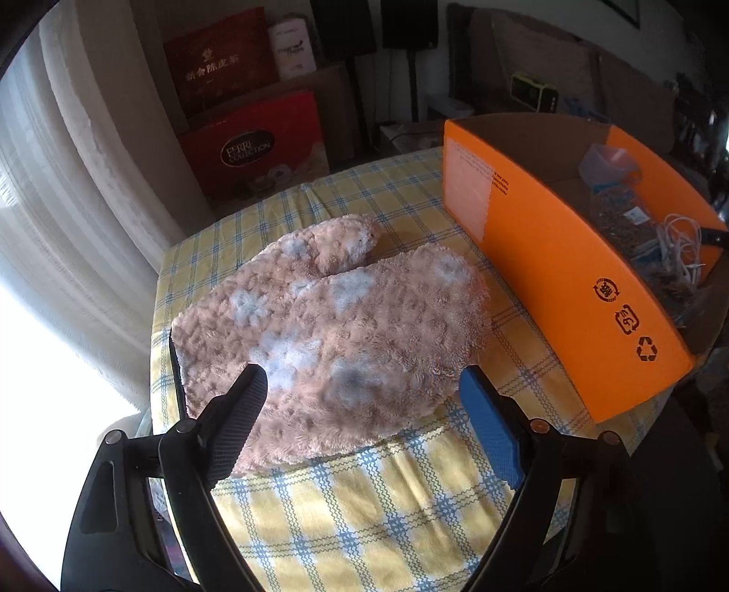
The estimated distance from the surface at (500, 355) to the surface at (182, 452) is 18.3 cm.
Along the camera's viewing axis, the surface at (500, 355) is 17.1 cm out.
Measured point to point, the surface at (319, 367) and the surface at (295, 80) are 64.0 cm apart.
Relative to the camera, the surface at (558, 398) sits at a depth of 14.3 cm.
The surface at (295, 80) lies at roughly 49.2 cm from the camera.
The actual distance between the surface at (187, 312) and the surface at (182, 168) is close to 34.2 cm.
Along the depth axis, the surface at (182, 168) lies beyond the surface at (187, 312) by 18.9 cm.
